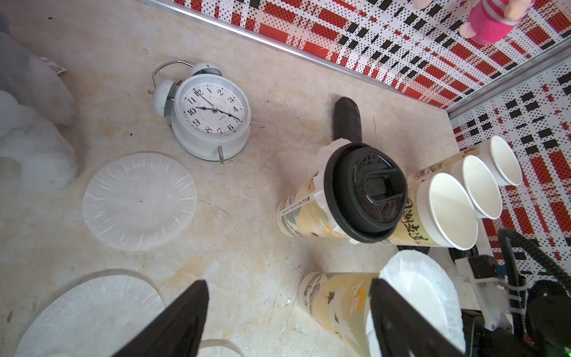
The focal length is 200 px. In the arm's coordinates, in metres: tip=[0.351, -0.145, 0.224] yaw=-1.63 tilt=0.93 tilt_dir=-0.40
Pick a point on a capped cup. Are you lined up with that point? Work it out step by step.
Capped cup: at (302, 213)
Spot straight below the gripper: (226, 272)
Error right in the image ≈ 0.066 m
Error up in the image ≈ 0.061 m
Image right, in the arm's axes = (cos(yaw), sin(yaw)) = (cos(-1.63), sin(-1.63)) = (-0.059, -0.998)
Image up, in the arm's axes = (-sin(yaw), cos(yaw)) = (0.998, -0.059)
Move = error right * image right + error up * image up = 0.066 * (-0.059, -0.998) + 0.061 * (0.998, -0.059) = (0.057, -0.069) m
Target = tip + move = (0.351, -0.145) + (0.057, -0.069) = (0.408, -0.214) m
Length of the move = sqrt(0.057^2 + (-0.069)^2) = 0.089 m
Lined up (within 0.02 m)? 0.089 >= 0.02, so no
